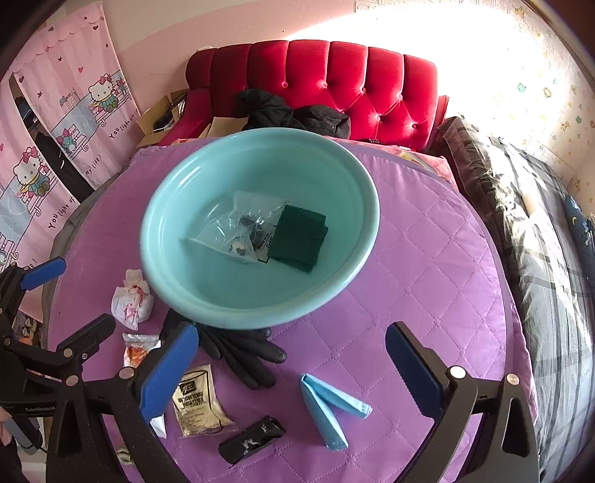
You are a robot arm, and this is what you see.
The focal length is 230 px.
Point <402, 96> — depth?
76.2 cm
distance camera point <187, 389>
21.5 cm
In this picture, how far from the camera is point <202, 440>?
19.6 cm
